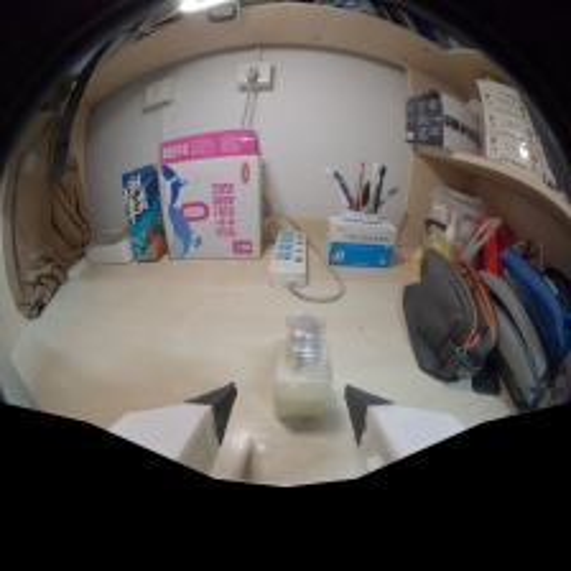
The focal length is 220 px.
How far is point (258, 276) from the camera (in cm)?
43.0
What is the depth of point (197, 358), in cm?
25.7
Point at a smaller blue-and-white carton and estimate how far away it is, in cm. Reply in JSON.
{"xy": [360, 243], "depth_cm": 44.1}
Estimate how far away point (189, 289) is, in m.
0.386
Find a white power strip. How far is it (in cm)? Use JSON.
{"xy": [289, 256], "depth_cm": 43.0}
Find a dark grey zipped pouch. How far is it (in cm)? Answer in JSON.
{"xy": [439, 319], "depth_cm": 22.6}
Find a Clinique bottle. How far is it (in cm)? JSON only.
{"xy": [304, 373], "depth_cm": 16.5}
